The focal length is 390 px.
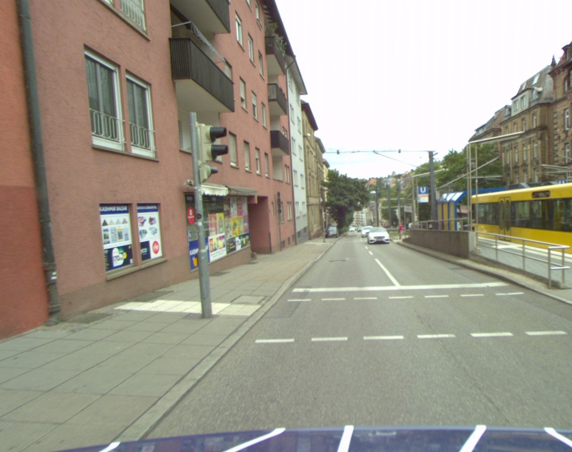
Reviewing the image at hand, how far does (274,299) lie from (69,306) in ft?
12.7

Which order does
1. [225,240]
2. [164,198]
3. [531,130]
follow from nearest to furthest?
[164,198]
[225,240]
[531,130]

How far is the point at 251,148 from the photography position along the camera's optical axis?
61.6ft

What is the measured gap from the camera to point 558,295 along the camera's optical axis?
7.37 metres

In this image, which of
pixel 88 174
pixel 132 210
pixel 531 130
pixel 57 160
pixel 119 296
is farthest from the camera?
pixel 531 130

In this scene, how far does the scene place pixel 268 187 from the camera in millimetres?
22089

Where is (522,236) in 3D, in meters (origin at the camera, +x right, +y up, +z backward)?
(10.42, -0.45, -15.60)

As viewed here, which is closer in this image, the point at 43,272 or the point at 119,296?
the point at 43,272

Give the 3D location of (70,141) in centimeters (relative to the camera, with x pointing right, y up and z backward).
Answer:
(-338, 136, -701)

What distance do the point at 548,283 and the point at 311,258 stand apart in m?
12.9

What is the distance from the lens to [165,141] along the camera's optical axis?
10289 mm

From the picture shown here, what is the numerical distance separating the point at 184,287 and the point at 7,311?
202 inches

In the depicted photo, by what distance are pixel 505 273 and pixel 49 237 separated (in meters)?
10.4

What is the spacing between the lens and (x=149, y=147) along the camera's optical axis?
964cm

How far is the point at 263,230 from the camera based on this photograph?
2237 centimetres

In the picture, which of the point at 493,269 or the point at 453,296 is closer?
the point at 453,296

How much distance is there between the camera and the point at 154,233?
9636 millimetres

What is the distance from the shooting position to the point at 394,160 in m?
20.8

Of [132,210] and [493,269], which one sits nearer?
[132,210]

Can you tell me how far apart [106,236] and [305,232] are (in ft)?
105

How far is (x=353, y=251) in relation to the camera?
2465cm

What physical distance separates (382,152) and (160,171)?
46.0 feet

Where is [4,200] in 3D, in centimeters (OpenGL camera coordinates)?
(-353, 33, -572)
